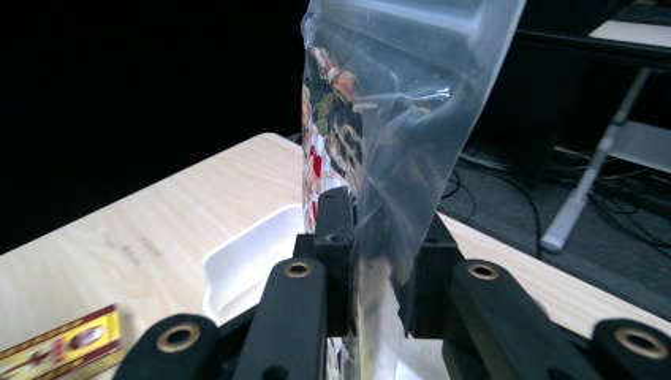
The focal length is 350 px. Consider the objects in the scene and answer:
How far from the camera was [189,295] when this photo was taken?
402 millimetres

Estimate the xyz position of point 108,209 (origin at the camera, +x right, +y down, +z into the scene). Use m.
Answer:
(-0.353, 0.031, 0.532)

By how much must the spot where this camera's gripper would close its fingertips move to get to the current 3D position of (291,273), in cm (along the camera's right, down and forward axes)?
(-1.8, 1.0, -4.2)

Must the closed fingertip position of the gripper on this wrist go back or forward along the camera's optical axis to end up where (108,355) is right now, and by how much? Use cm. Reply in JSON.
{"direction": "forward", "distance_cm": 21.6}

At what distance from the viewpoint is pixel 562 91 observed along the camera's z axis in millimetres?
1191

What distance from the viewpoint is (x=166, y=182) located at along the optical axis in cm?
58.2

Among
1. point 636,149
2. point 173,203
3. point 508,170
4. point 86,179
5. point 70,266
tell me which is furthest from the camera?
point 508,170

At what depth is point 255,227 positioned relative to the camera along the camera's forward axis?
0.356 metres

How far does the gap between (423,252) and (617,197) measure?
1851mm

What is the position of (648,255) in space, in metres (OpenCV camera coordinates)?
(1.128, 0.238, 1.232)

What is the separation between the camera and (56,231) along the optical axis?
49.5 centimetres

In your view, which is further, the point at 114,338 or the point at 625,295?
the point at 625,295

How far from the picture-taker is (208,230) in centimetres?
48.7

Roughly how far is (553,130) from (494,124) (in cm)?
32.7

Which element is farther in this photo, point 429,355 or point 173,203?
point 173,203

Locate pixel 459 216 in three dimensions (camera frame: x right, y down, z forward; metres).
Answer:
(0.537, 0.113, 1.482)

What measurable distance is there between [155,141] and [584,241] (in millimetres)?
1572

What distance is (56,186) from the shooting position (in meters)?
0.936

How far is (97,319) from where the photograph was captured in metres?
0.354

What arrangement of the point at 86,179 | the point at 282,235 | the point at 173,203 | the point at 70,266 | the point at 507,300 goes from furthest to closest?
the point at 86,179
the point at 173,203
the point at 70,266
the point at 282,235
the point at 507,300

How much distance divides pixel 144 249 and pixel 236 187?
0.162 meters

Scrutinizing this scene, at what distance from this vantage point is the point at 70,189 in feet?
3.162

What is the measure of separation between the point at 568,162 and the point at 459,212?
0.672 metres

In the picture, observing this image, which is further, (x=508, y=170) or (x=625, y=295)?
(x=508, y=170)

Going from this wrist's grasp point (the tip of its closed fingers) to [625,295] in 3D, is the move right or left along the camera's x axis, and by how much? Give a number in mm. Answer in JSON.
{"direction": "right", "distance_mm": 942}

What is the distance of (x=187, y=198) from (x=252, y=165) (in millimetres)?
125

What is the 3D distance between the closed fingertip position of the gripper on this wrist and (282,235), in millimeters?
282
